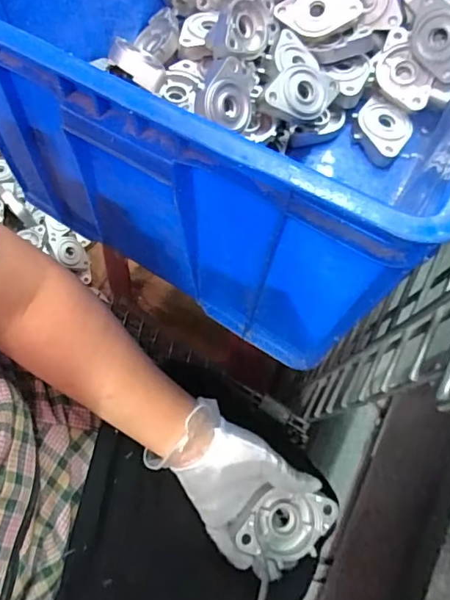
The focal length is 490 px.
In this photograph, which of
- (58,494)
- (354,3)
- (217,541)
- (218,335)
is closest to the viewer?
(58,494)

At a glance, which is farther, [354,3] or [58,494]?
[354,3]

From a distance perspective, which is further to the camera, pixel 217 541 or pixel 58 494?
pixel 217 541

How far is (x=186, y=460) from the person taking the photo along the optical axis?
0.470 m

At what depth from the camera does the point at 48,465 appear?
0.443 m

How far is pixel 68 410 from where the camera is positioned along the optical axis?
1.519ft

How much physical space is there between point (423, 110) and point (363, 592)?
635mm

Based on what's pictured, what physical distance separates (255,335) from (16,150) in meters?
0.311

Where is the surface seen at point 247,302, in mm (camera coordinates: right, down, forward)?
(18, 0, 473)

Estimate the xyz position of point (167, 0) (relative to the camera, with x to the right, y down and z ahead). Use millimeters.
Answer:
(-75, -395, 598)

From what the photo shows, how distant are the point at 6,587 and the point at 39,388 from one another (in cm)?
15.0

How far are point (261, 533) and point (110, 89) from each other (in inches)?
17.10

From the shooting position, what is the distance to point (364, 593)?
2.461ft

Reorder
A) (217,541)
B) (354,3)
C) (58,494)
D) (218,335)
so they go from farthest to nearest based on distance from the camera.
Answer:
(218,335), (354,3), (217,541), (58,494)

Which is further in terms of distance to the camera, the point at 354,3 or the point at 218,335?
the point at 218,335

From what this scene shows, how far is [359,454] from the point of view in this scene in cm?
109.4

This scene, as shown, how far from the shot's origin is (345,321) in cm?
39.0

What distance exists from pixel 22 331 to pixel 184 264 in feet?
0.596

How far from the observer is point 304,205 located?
0.290m

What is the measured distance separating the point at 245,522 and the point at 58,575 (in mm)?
174

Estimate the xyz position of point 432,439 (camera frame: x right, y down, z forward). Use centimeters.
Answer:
(28.1, 18.7, 78.3)

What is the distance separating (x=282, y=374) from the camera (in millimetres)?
983

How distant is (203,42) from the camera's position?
583mm
